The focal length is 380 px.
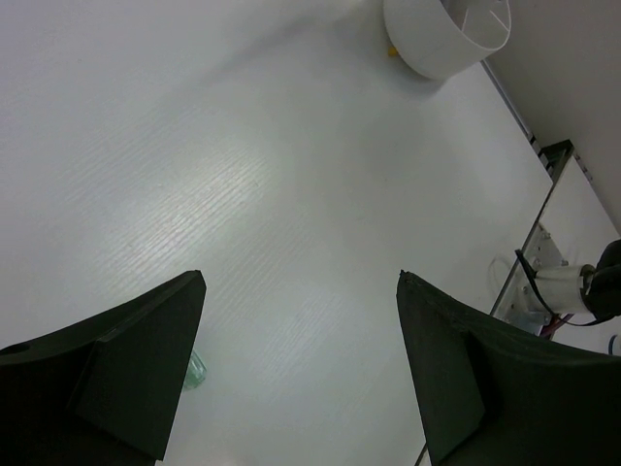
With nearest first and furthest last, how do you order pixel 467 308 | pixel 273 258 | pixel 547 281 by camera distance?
pixel 467 308 → pixel 273 258 → pixel 547 281

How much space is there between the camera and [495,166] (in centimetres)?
57.4

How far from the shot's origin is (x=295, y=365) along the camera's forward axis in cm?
35.4

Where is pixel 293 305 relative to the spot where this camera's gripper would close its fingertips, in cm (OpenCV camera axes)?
(-1.3, 5.0, 21.4)

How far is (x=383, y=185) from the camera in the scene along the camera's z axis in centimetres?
44.8

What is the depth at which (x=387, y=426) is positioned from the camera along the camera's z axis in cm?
39.6

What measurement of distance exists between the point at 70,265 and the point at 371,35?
0.424m

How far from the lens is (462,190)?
1.718 ft

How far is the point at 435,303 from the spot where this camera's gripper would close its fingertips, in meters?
0.059

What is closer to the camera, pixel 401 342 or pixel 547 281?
pixel 401 342

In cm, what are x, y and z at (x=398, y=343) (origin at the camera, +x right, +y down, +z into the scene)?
(9.3, 12.2, 42.1)

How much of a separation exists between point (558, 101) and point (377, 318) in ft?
1.797

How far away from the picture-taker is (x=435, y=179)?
1.631ft

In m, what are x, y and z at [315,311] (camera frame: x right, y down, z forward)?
(0.002, 0.076, 0.374)

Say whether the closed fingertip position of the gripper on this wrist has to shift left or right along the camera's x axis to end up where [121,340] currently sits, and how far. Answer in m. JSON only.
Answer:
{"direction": "left", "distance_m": 0.038}

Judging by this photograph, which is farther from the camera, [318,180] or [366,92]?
[366,92]

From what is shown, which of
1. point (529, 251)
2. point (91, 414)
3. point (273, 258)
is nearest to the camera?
point (91, 414)

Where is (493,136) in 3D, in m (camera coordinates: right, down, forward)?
(0.278, -0.150, 0.586)

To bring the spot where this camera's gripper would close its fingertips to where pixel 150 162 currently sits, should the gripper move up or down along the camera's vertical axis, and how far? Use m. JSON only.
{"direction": "up", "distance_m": 0.078}

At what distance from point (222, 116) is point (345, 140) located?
0.142 meters

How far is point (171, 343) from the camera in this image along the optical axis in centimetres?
11.8

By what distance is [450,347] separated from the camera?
9.1cm

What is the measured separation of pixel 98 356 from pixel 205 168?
0.916ft

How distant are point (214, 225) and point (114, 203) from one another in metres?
0.081

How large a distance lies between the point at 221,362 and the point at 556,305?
45.3 centimetres

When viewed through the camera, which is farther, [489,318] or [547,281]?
[547,281]

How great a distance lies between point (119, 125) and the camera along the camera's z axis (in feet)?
1.011
